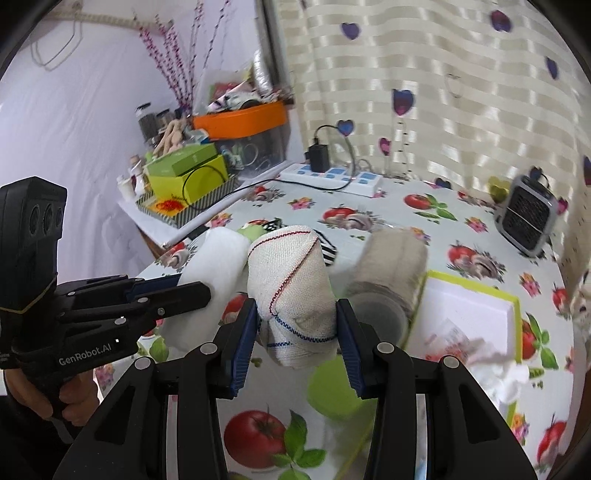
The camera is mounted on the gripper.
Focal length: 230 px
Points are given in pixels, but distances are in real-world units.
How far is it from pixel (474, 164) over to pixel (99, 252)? 148 cm
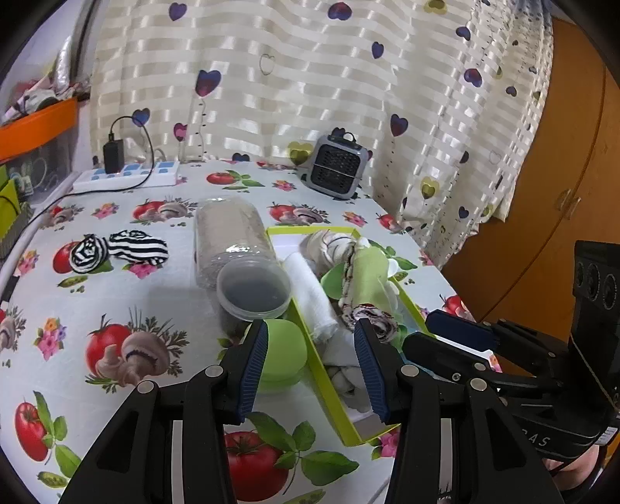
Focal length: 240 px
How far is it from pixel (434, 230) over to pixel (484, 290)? 36 cm
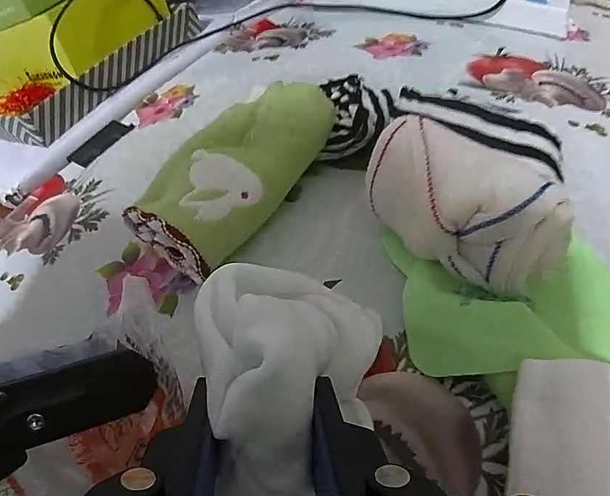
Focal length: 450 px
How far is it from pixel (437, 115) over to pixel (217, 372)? 13 cm
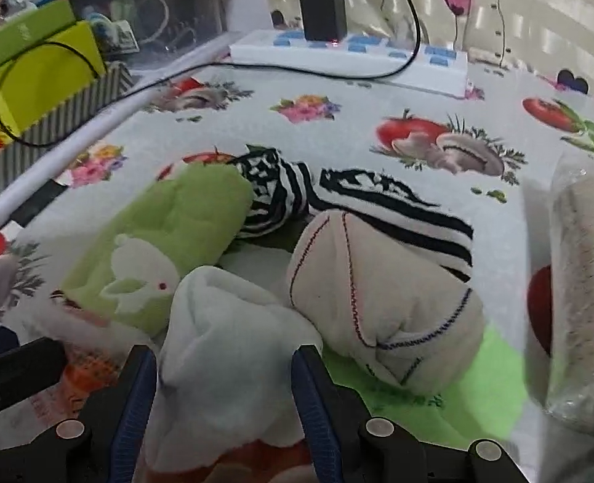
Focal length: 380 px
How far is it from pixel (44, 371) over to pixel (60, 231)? 14 cm
